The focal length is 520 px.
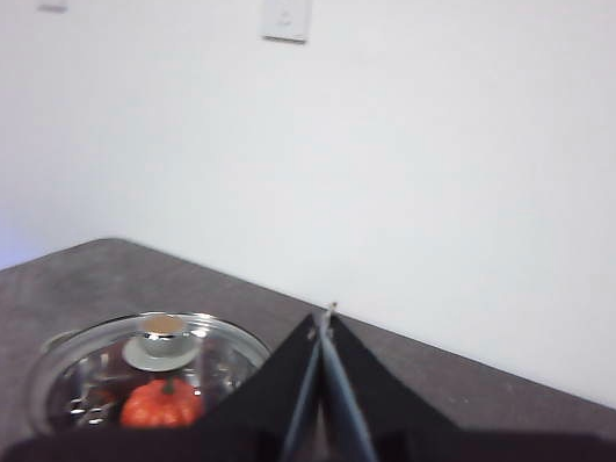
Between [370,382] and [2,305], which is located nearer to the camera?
[370,382]

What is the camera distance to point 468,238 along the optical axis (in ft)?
2.686

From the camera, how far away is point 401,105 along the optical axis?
812 mm

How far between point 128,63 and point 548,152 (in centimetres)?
79.1

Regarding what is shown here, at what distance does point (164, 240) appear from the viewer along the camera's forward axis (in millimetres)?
1131

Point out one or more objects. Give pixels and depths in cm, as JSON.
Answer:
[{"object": "pumpkin", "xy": [162, 405], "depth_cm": 53.7}, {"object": "lid", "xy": [151, 370], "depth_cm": 48.9}]

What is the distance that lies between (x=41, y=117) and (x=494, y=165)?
98.9 cm

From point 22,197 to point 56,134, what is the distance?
22.9 centimetres

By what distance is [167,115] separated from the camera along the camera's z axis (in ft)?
3.383

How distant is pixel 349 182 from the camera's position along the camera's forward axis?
89.0 centimetres

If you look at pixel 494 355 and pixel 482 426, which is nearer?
pixel 482 426

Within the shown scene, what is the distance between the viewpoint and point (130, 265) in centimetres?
105.6

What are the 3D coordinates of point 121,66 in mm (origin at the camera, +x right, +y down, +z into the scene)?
(-371, -327, 1052)

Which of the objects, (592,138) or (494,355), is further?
(494,355)

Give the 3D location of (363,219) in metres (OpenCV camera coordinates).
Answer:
(0.096, -0.019, 0.897)

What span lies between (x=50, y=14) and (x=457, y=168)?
897 millimetres

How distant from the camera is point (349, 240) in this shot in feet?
3.022

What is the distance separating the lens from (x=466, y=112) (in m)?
0.769
